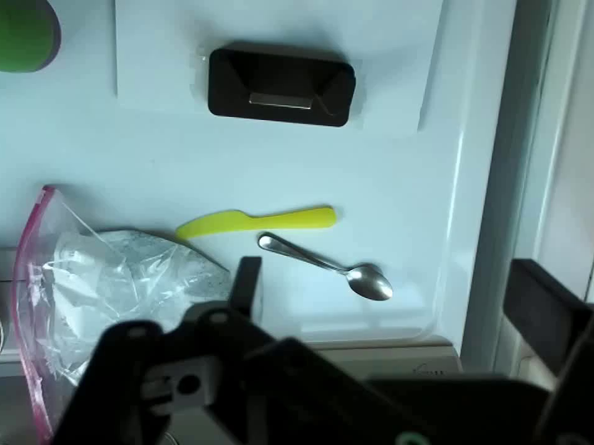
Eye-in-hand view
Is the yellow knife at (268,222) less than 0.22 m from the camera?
no
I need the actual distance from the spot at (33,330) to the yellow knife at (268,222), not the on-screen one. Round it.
0.26 m or so.
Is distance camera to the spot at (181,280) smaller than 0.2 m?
no
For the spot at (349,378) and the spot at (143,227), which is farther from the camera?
That would be the spot at (143,227).
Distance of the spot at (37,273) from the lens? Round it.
Estimated at 0.45 m.
